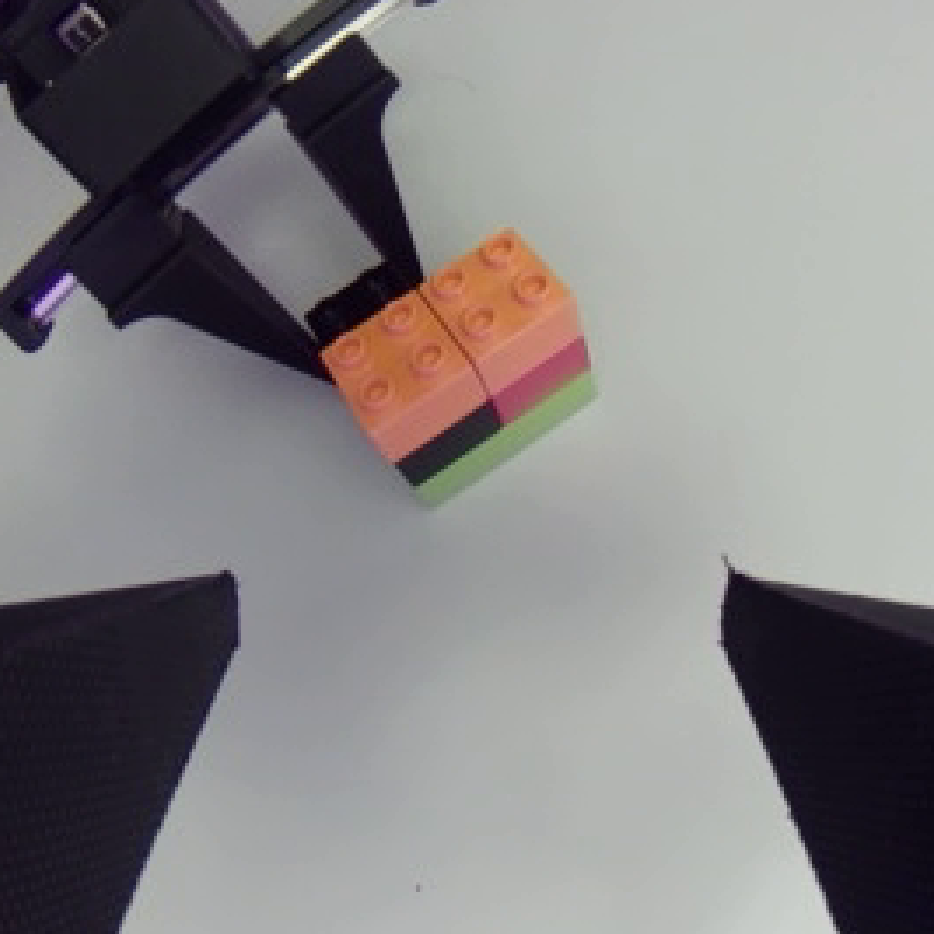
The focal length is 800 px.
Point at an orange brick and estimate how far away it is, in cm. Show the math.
Location: (400, 372)
Endpoints: (368, 323), (440, 430)
Span in the image = √((440 - 368)² + (430 - 323)²) = 129 px
Actual span ≈ 3.5 cm
Depth = focal length × actual span / span in the image = 800 × 3.5 / 129 = 21.7 cm
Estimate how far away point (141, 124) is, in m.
0.14
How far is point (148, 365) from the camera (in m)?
0.30
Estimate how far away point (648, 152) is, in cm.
29.4
